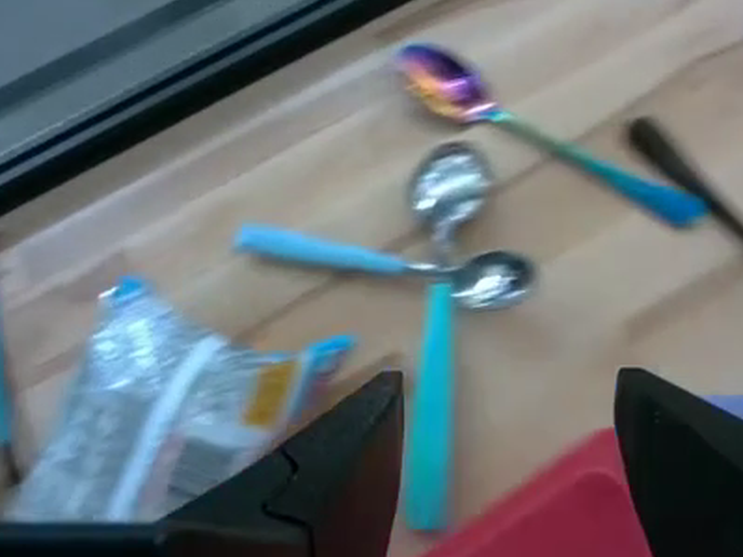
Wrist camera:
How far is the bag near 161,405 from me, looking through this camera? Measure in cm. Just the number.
23.3
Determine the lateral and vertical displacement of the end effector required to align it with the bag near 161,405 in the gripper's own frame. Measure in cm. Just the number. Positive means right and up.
-12.5, -6.6
